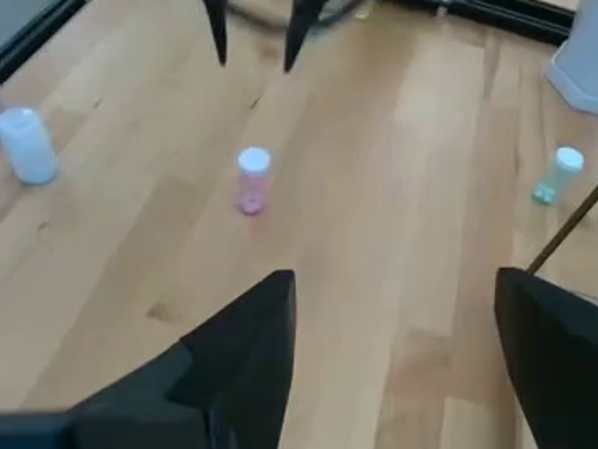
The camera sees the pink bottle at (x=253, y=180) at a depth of 44.9 centimeters.
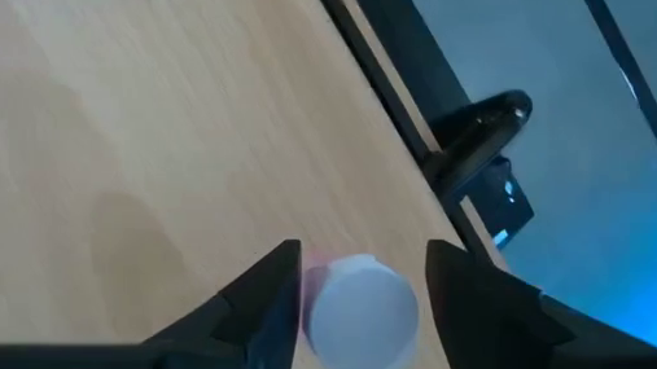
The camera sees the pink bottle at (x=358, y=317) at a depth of 9.3 centimeters.
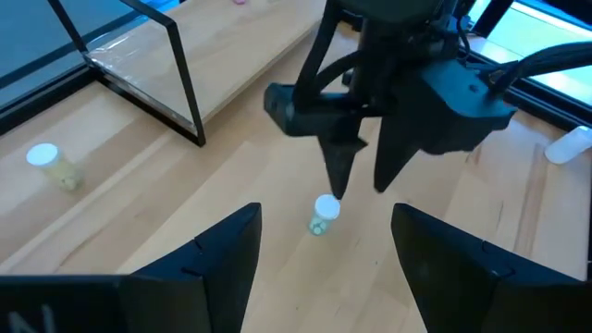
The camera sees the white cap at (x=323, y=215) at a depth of 30.9 centimeters.
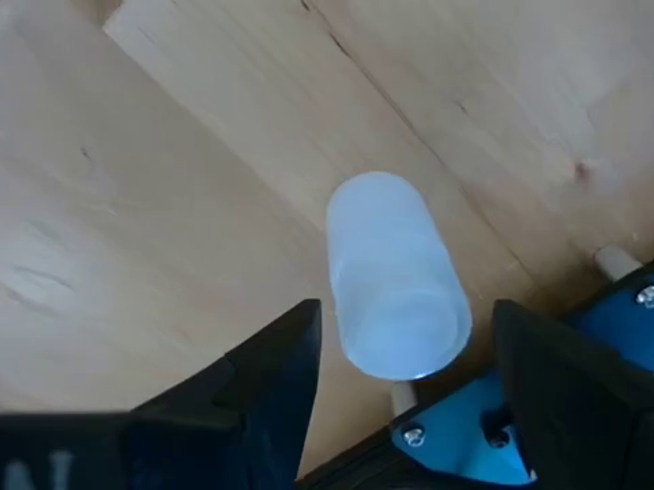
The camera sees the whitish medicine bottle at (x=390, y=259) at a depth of 10.8 centimeters.
